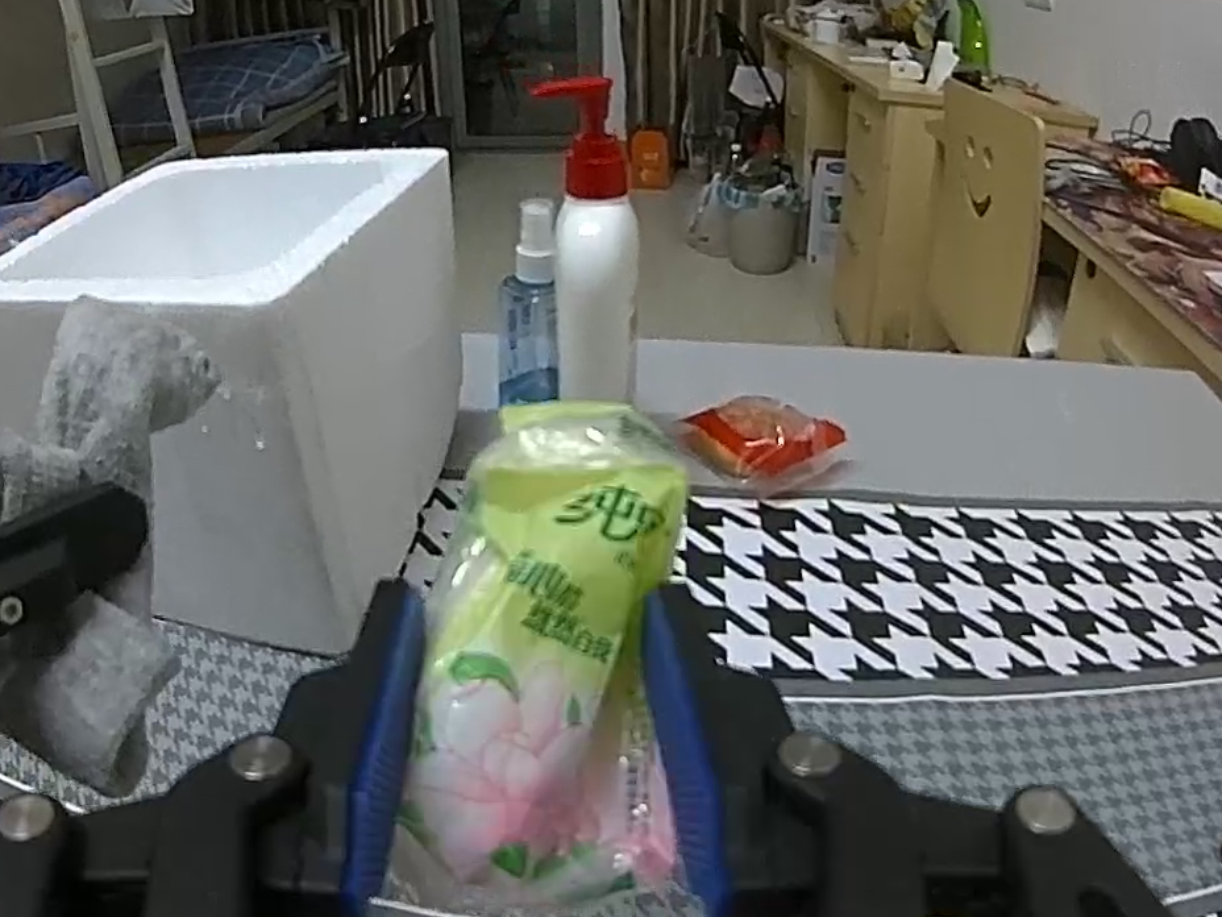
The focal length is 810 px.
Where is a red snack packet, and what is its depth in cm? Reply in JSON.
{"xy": [761, 442], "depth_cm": 39.8}
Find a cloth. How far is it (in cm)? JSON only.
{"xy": [96, 395], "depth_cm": 15.3}
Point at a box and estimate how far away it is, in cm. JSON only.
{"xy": [254, 343], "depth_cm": 23.8}
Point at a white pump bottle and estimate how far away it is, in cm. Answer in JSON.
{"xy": [597, 277], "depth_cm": 34.4}
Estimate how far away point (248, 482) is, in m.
0.27
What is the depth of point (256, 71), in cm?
315.0
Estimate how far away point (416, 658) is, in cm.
10.8
